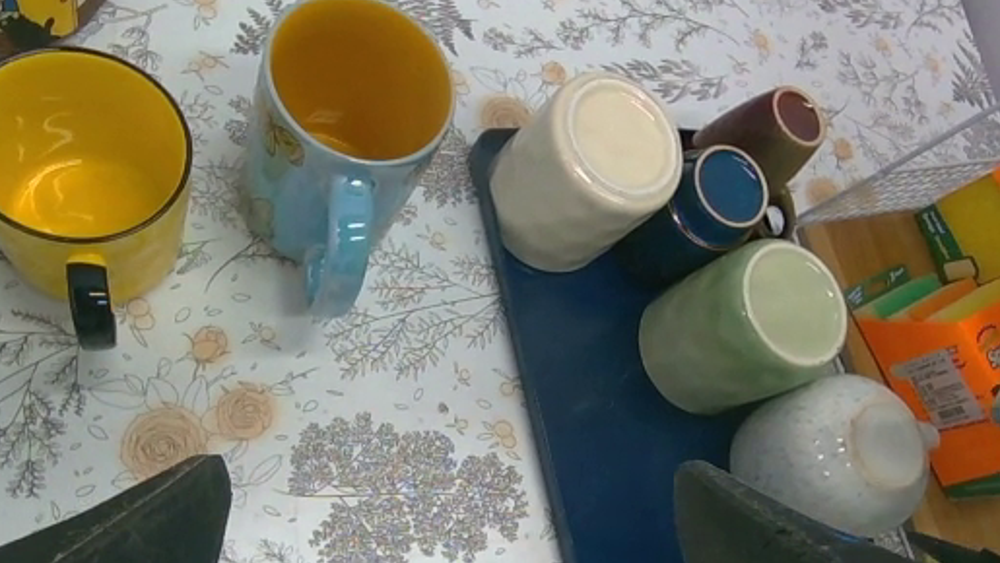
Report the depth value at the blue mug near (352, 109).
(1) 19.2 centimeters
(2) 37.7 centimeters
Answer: (2)
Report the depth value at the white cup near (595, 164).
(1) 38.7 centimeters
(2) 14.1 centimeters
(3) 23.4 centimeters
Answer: (1)
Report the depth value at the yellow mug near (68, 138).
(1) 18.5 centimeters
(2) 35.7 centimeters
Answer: (2)
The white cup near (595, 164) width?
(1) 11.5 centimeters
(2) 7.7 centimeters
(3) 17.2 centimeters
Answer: (2)
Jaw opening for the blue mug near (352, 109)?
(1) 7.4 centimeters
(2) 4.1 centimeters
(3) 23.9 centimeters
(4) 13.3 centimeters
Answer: (1)
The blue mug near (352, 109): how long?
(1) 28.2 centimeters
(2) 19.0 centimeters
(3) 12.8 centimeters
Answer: (3)
